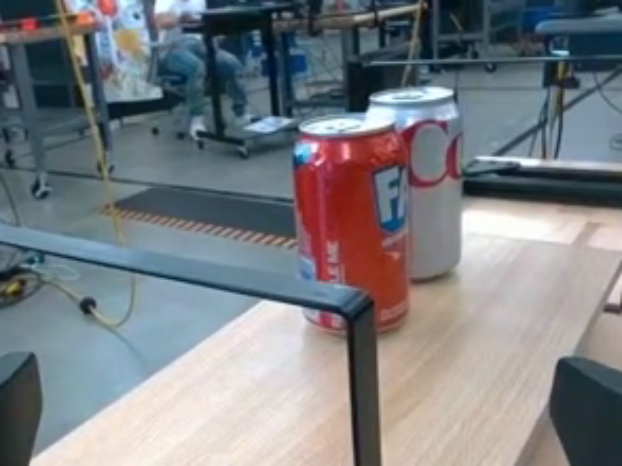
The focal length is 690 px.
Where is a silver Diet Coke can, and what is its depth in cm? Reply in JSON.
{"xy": [415, 109], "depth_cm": 43.5}
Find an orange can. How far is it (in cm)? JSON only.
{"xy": [350, 159], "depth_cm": 37.4}
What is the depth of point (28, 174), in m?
4.441
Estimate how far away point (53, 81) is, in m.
4.546
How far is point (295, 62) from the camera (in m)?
4.899
